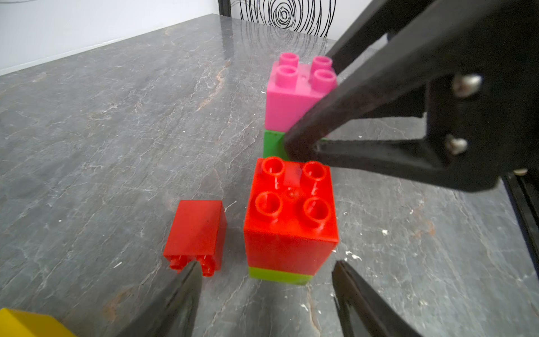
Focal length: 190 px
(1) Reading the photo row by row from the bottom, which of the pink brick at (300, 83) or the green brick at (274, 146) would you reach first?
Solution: the green brick
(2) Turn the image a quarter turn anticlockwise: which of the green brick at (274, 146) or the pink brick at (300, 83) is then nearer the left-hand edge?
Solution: the pink brick
